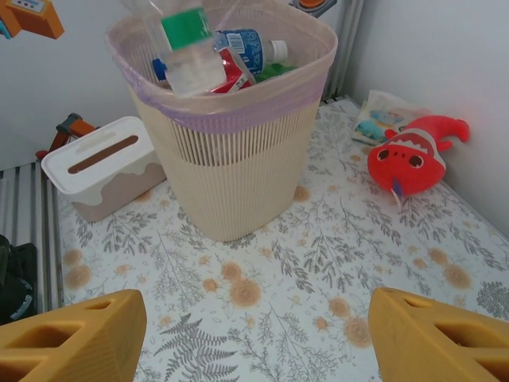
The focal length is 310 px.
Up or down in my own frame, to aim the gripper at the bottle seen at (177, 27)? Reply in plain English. In gripper coordinates, the vertical direction toward the bottle seen at (177, 27) is up.
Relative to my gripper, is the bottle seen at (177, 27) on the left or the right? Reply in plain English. To line up with the bottle seen at (177, 27), the gripper must shift left.
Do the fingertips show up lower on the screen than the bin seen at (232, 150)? Yes.
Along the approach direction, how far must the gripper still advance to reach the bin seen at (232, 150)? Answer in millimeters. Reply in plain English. The forward offset of the bin seen at (232, 150) from the gripper's fingertips along the gripper's pointing direction is 288 mm.
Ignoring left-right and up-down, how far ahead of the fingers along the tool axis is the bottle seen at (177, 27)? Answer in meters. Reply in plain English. The forward offset of the bottle seen at (177, 27) from the gripper's fingertips along the gripper's pointing direction is 0.244 m.
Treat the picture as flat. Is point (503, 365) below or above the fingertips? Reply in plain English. Point (503, 365) appears below the fingertips in the picture.
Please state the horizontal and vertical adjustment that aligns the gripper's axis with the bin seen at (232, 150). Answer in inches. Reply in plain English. Aligning the claw with the bin seen at (232, 150) in the gripper frame takes 1.1 in left and 2.0 in down.
